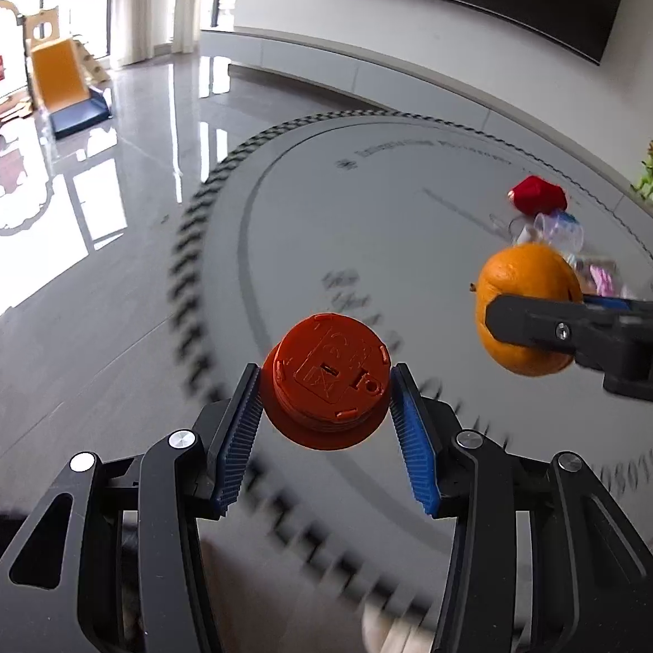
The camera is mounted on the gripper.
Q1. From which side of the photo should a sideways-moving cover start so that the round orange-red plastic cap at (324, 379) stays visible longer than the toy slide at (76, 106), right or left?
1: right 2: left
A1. 2

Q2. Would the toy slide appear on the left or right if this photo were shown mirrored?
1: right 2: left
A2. 1

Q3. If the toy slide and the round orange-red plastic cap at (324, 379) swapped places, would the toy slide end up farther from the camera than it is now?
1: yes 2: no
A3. 2

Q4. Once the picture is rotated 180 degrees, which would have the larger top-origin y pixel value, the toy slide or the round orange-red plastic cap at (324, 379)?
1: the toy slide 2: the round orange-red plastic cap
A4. 1

